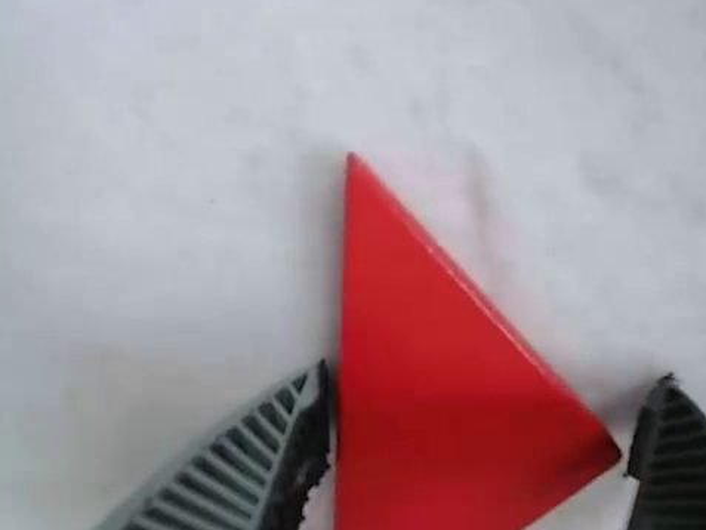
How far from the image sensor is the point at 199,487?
0.306 ft

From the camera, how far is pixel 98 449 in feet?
0.409

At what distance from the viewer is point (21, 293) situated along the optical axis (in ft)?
0.377

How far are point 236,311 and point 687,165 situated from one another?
0.074 m

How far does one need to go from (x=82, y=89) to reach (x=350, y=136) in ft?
0.134

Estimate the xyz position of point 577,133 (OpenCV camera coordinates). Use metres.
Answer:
(0.033, -0.019, 0.099)

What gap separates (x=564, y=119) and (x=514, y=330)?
1.35 inches

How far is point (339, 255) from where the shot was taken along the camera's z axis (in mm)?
108

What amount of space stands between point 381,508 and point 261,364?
33 mm

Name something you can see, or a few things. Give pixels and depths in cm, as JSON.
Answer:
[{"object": "red triangle", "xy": [441, 431], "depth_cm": 11.2}]

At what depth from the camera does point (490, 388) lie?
10.8 cm

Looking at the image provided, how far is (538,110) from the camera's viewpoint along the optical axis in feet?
0.321

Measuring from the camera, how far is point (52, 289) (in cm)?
11.4

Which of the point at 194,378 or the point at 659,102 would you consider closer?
the point at 659,102

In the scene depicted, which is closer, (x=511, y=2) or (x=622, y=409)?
(x=511, y=2)

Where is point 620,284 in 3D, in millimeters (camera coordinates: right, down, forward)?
(43, 3, 107)

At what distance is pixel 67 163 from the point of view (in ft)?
0.349
